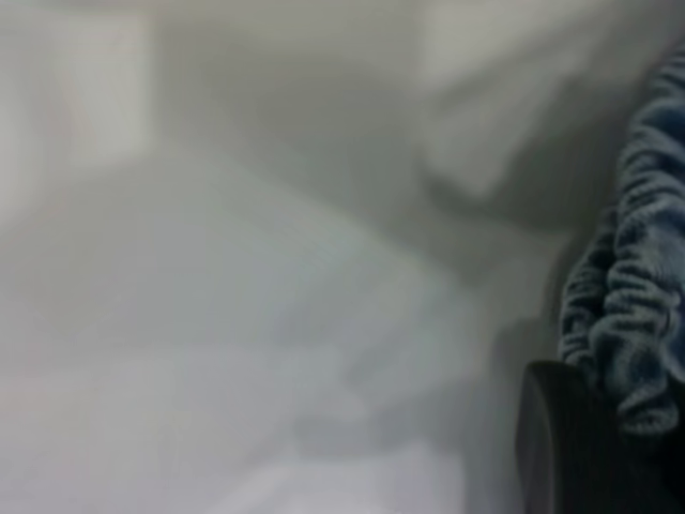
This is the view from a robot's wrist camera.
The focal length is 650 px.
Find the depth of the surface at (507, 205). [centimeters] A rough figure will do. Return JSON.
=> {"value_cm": 14}
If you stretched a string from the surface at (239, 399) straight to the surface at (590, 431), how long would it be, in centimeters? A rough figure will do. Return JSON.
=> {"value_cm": 7}
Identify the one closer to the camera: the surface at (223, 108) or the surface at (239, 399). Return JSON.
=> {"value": "surface at (223, 108)"}
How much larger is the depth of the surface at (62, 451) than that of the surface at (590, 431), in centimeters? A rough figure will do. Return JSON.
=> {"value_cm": 4}
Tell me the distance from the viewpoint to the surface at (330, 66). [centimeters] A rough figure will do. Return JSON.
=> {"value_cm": 12}
